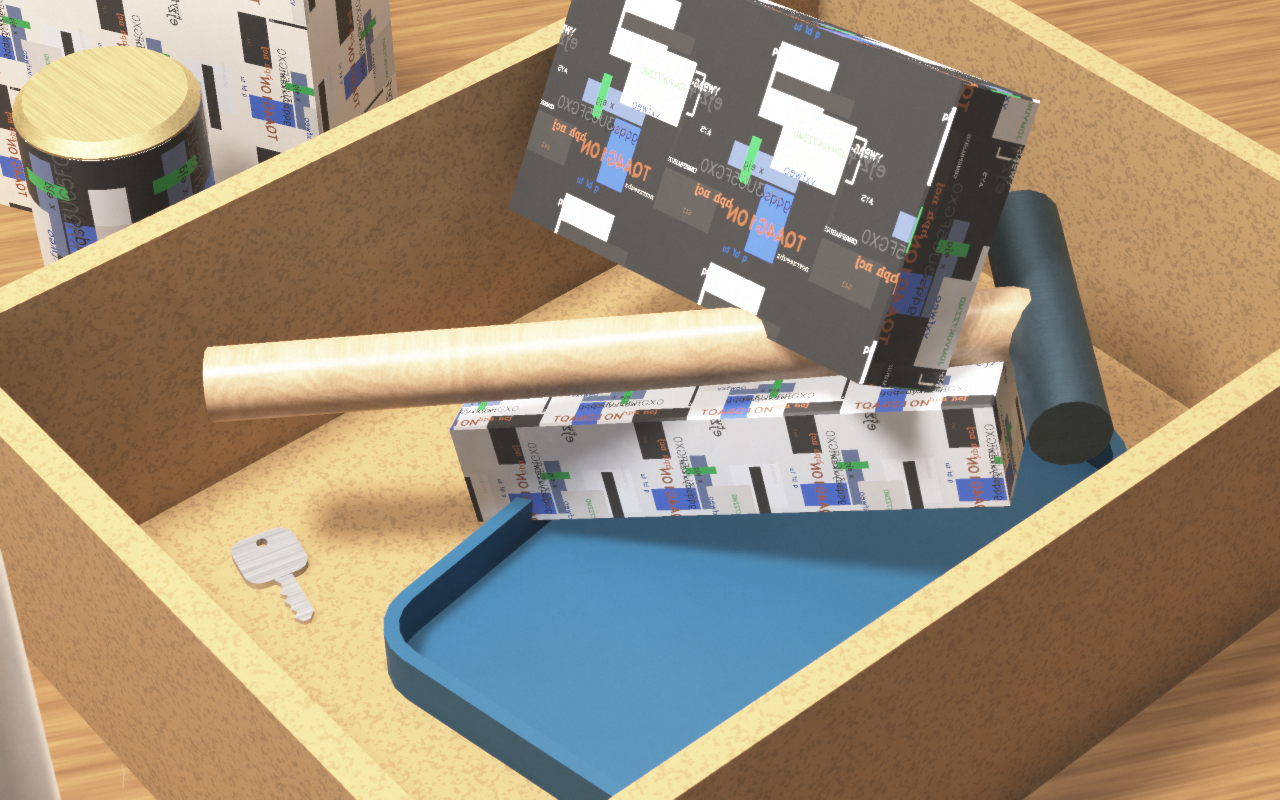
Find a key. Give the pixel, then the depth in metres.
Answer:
(275, 567), 0.890 metres

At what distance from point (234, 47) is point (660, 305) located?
19.0cm

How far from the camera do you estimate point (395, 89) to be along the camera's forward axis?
1.012m

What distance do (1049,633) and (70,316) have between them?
1.086ft

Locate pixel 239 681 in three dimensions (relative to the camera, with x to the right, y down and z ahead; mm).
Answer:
(-110, 77, 701)

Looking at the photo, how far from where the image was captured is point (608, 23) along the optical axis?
0.893 metres

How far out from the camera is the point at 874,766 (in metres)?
0.735

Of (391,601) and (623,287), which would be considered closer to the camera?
(391,601)

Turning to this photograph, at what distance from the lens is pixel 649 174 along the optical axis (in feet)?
2.865

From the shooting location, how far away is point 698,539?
0.897 metres

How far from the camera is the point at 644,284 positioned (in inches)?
39.60

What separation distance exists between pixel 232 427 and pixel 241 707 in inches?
8.76

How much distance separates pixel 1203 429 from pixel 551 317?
11.97 inches

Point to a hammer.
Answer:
(689, 353)

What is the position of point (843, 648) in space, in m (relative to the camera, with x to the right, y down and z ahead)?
(0.056, 0.069, 0.706)

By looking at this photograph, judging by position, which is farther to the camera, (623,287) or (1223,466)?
(623,287)

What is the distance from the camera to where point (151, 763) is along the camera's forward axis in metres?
0.807

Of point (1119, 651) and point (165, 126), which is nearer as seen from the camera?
point (1119, 651)

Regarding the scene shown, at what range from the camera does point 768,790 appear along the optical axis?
700 millimetres
